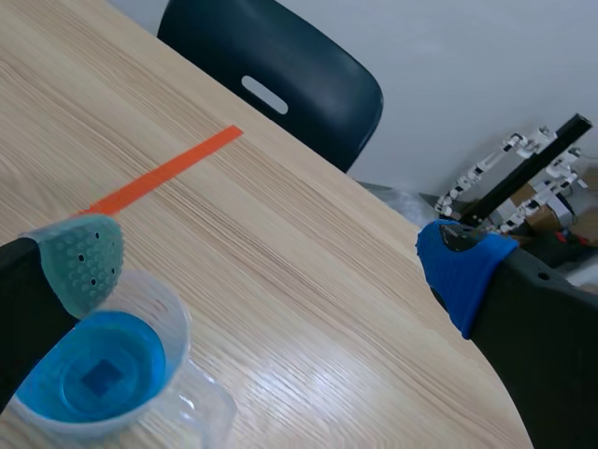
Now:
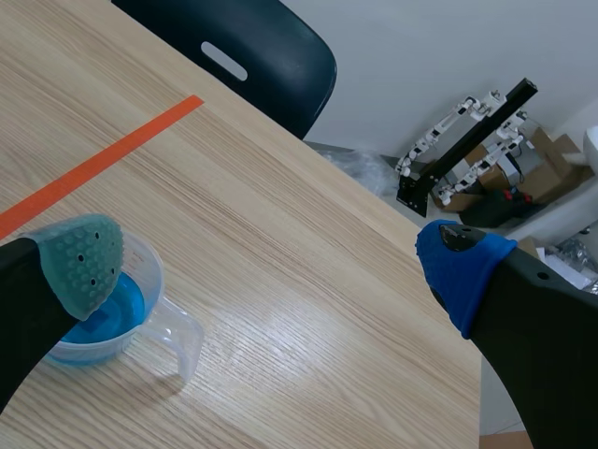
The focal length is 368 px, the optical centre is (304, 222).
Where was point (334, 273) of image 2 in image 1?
[387, 326]
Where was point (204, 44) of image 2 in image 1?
[244, 78]
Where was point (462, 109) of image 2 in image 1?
[508, 146]
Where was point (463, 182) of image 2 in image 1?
[510, 223]
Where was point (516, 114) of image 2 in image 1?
[568, 151]
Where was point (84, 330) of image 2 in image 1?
[91, 391]
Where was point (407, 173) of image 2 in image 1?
[449, 212]
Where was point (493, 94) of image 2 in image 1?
[542, 130]
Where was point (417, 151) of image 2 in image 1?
[458, 189]
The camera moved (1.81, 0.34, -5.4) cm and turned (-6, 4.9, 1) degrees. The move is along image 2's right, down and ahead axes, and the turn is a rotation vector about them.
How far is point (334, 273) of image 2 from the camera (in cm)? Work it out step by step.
Same point in image 1: (387, 326)
Lens distortion: small
Without the rotation = (387, 326) rotated by (6, -4.9, -1) degrees = (354, 283)
Shift in x = 354 - 334 = 20 px
Pixels from centre = 354 - 304 = 50 px
Depth = (focal length * move right - pixels from centre * move ahead) / shift = (368 * 1.81 - 50 * (-5.4)) / 20 = (666.08 - (-270)) / 20 = 936.08 / 20 = 46.8 cm
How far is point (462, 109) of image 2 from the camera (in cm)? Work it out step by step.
Same point in image 1: (508, 146)
Lens distortion: small
Without the rotation = (508, 146) rotated by (6, -4.9, -1) degrees = (472, 106)
Shift in x = 472 - 462 = 10 px
Pixels from centre = 472 - 304 = 168 px
Depth = (focal length * move right - pixels from centre * move ahead) / shift = (368 * 1.81 - 168 * (-5.4)) / 10 = (666.08 - (-907.2)) / 10 = 1573.28 / 10 = 157.3 cm
